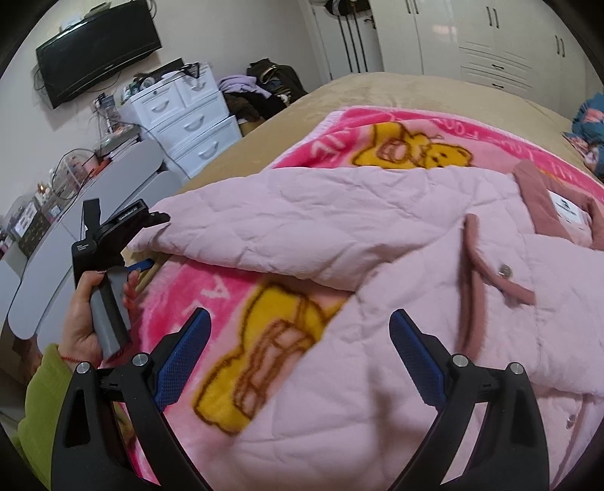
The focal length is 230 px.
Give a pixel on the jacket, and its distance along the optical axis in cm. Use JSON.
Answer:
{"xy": [378, 264], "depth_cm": 20.2}

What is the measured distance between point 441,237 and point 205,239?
0.877 feet

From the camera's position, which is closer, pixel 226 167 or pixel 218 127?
pixel 226 167

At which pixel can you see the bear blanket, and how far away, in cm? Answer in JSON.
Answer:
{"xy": [264, 332], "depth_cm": 21.2}

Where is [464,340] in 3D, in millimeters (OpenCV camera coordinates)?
(118, 66, 126)

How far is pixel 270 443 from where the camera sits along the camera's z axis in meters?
0.124

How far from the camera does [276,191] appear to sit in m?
0.303

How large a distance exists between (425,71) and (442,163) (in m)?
2.204

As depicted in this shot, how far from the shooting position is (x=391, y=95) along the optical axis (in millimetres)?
676

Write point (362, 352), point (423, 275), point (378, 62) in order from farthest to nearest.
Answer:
point (378, 62) → point (423, 275) → point (362, 352)

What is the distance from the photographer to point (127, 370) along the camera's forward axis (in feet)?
0.187

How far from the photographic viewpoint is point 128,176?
32.62 inches

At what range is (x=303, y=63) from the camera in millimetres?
2233

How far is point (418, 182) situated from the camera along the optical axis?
0.258 m

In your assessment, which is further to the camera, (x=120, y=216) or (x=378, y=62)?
(x=378, y=62)

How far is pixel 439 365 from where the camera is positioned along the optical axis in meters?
0.065

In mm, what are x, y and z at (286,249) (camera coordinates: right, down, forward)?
(-14, 2, 228)

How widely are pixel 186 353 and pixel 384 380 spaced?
0.428 ft

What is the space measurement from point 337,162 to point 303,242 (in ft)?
0.702
